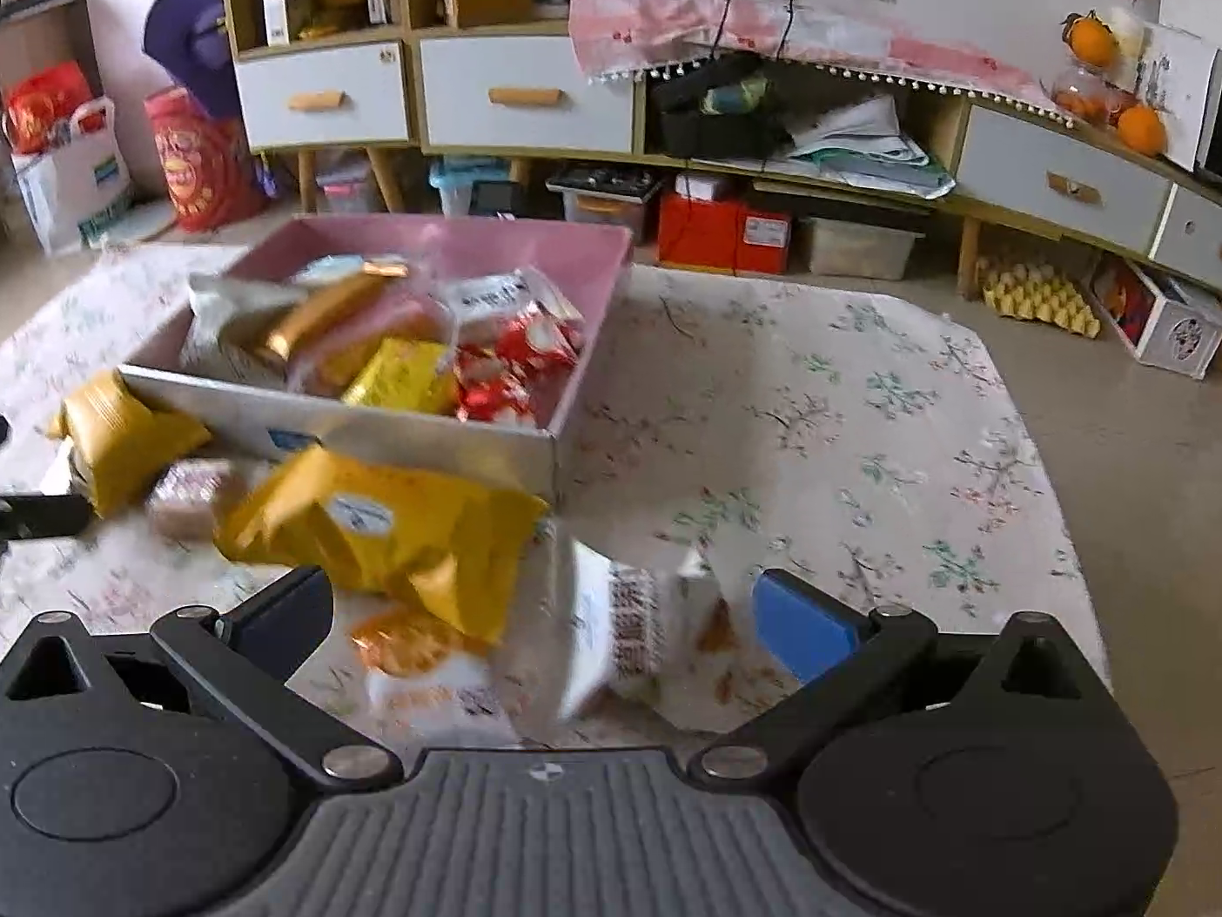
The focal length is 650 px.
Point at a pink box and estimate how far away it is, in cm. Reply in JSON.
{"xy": [587, 259], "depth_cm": 39.9}
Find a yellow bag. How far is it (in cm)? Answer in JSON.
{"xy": [427, 539], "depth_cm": 21.7}
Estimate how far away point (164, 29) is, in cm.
95.8
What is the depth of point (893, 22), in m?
0.870
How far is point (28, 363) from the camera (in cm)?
38.9
